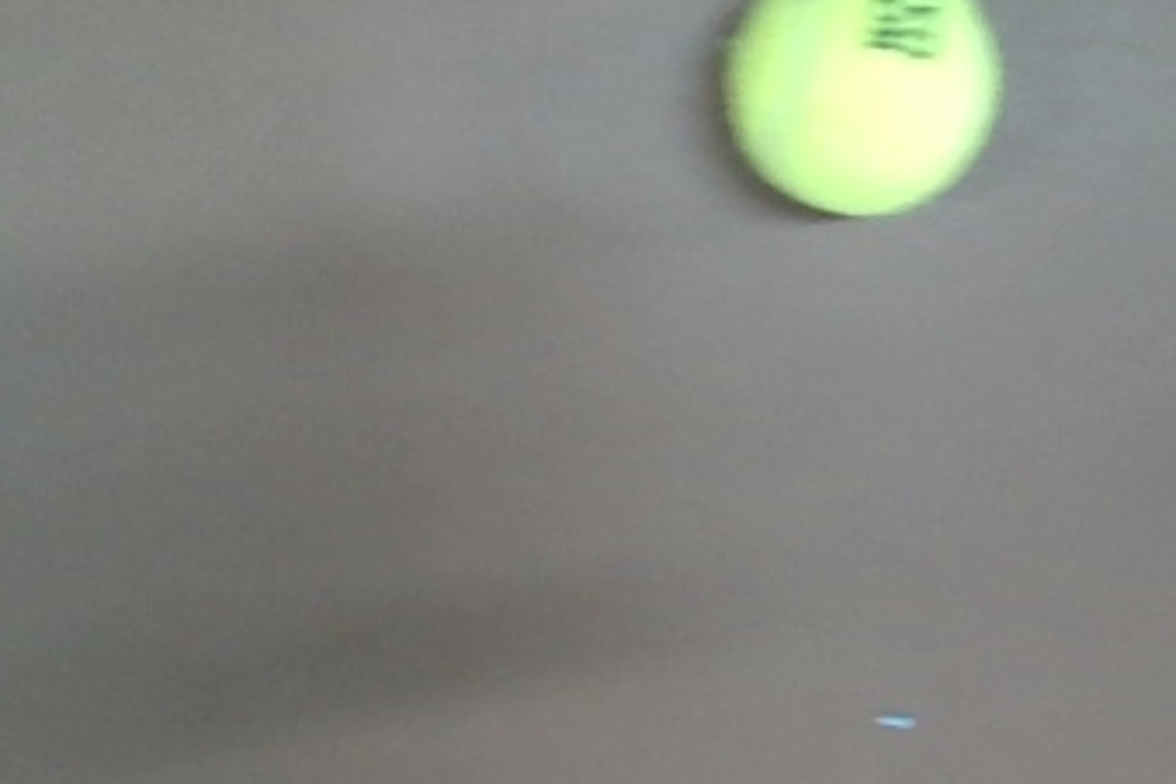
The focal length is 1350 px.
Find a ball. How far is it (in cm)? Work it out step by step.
Pixel: (862, 81)
Edges: (723, 81), (1000, 81)
Span in pixels = 1000 - 723 = 277 px
Physical span ≈ 7.2 cm
Depth = focal length · physical span / span in pixels = 1350 · 7.2 / 277 = 35.1 cm
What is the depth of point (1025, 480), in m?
0.426
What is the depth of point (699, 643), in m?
0.432
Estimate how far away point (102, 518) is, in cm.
40.4
